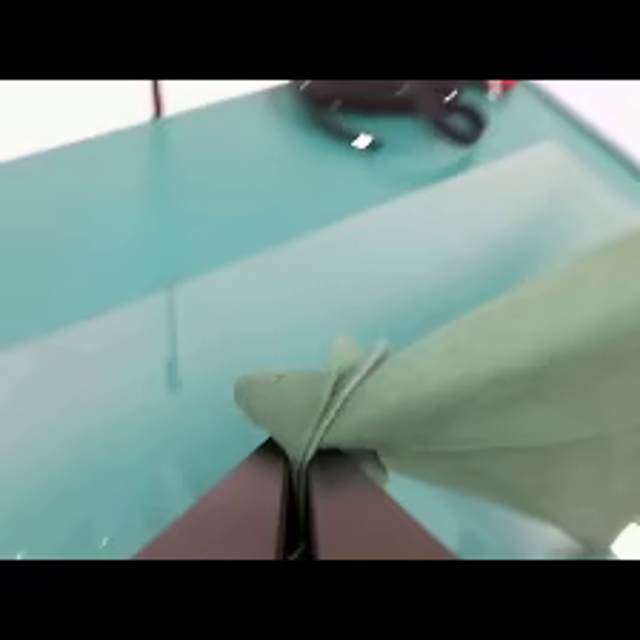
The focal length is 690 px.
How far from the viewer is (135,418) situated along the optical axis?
0.73 meters

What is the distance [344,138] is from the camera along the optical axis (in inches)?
40.83

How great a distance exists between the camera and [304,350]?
801mm

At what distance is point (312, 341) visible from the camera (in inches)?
31.87

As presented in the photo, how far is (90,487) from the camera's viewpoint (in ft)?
2.22

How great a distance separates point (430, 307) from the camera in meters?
0.86

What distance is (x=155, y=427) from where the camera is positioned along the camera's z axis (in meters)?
0.72
